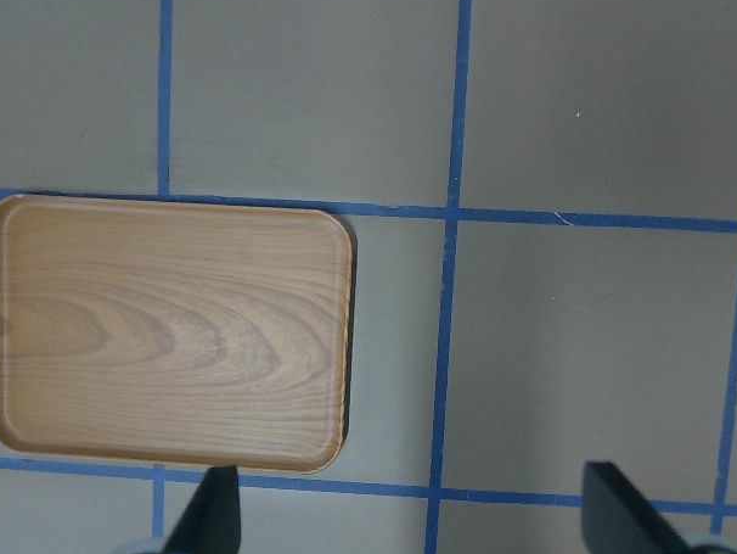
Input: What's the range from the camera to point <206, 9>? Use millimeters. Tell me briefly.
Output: Depth: 464 mm.
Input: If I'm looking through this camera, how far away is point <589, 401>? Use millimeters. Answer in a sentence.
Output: I'd say 482 mm.
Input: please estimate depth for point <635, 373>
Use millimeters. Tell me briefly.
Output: Estimated at 479 mm.
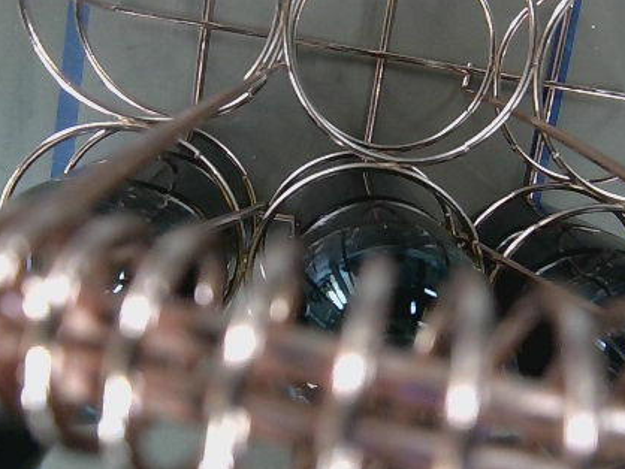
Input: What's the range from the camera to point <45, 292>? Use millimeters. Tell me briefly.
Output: Depth: 133 mm.
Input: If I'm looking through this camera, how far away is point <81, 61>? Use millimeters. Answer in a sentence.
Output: I'd say 346 mm.
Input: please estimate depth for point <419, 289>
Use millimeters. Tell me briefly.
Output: Estimated at 198 mm.
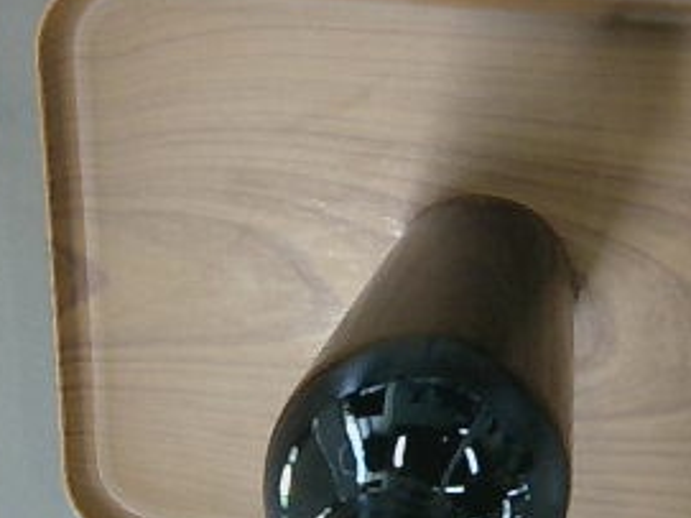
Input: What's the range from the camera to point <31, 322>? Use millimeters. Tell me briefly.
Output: Depth: 466 mm.
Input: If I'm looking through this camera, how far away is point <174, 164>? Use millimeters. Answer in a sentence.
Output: I'd say 433 mm.
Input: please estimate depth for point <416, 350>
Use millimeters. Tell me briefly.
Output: Estimated at 267 mm.
